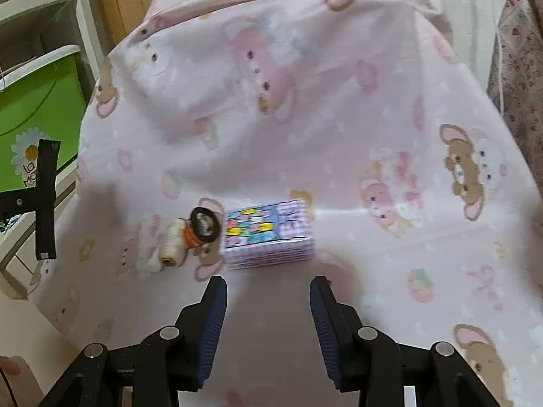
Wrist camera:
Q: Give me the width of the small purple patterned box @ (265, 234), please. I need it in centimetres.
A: roughly 7.1 cm
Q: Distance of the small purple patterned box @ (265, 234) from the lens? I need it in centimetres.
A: roughly 20.2 cm
